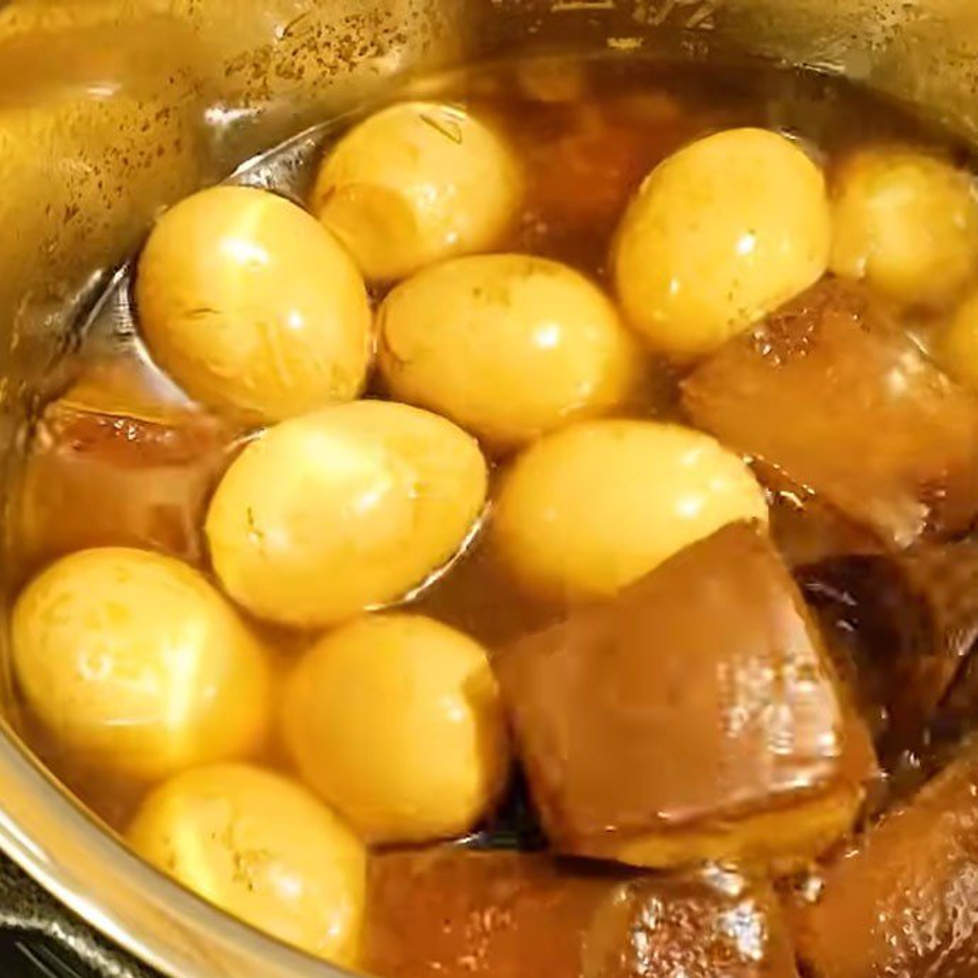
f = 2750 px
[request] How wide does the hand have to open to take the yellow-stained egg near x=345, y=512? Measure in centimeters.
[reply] 3.7
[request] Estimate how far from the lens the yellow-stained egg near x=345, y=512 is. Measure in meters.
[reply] 0.499
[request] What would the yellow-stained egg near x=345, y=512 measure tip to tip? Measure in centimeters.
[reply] 5.3
